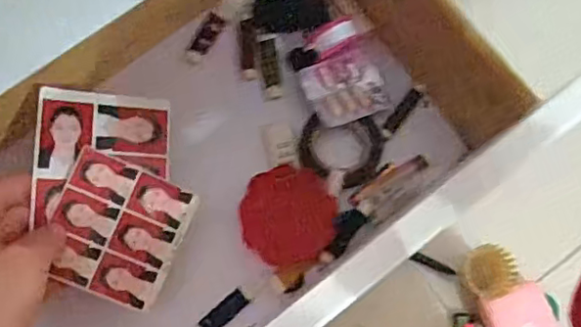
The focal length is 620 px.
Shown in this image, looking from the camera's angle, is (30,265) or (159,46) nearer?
(30,265)

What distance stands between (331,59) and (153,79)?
0.14 m

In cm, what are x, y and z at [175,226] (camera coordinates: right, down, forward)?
(-7.8, 4.3, 41.8)

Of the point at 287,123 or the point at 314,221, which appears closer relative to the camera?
the point at 314,221

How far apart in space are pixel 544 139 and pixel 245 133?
0.742ft

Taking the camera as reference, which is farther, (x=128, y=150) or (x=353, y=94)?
(x=353, y=94)

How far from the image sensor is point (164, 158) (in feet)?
1.41

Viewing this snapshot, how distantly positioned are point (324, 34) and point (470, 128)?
132 millimetres

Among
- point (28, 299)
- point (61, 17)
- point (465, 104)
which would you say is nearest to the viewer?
point (28, 299)

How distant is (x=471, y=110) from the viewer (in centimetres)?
45.9

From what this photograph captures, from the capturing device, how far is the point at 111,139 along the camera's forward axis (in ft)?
1.38

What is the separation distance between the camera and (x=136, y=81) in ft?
1.57

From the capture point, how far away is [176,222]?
418 millimetres

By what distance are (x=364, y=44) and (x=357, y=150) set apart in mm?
89

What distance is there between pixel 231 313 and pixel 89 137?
162mm

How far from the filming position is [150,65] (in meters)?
0.49

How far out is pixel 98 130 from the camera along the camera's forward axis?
0.42 m

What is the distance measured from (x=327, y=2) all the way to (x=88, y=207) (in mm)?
250

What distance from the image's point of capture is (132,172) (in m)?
0.41

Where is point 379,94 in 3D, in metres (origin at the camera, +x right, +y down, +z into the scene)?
(0.069, -0.054, 0.484)

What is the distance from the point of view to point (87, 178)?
0.40 meters

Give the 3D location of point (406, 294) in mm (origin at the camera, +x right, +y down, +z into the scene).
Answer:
(119, 134, 634)

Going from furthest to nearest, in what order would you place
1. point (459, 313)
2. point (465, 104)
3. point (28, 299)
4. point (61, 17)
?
point (459, 313)
point (465, 104)
point (61, 17)
point (28, 299)
